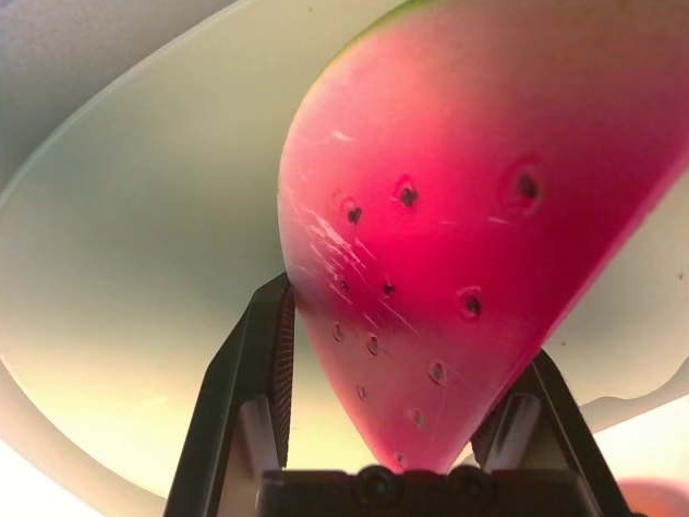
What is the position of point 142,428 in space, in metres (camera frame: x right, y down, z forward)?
(-0.075, 0.063, 0.156)

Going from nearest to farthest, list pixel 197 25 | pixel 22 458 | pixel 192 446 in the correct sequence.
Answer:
1. pixel 192 446
2. pixel 197 25
3. pixel 22 458

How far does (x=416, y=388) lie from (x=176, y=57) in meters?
0.099

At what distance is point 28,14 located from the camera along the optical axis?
10.1 cm

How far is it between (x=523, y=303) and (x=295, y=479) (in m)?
0.043

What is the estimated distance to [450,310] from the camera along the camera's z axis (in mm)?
78

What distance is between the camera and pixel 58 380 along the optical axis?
143 millimetres

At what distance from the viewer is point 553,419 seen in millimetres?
80

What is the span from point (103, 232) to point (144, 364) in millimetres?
48

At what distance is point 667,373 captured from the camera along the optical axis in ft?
0.542

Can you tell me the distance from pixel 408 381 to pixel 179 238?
0.254ft

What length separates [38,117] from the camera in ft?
0.358

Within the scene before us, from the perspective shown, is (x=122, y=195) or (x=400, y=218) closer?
(x=400, y=218)

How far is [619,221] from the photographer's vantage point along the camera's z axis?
5.3 centimetres

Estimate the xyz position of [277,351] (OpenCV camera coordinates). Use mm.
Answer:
(-14, 20, 91)

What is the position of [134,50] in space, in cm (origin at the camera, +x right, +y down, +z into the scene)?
(-5.2, -5.1, 10.4)

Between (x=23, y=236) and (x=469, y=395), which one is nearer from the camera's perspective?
(x=469, y=395)

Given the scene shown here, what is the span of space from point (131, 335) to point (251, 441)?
7.8 cm

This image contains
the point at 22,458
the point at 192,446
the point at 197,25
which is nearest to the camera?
the point at 192,446

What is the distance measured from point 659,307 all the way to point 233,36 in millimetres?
161

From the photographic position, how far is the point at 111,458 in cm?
16.1

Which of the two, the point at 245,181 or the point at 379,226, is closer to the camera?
the point at 379,226

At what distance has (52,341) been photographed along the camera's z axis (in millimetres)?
136
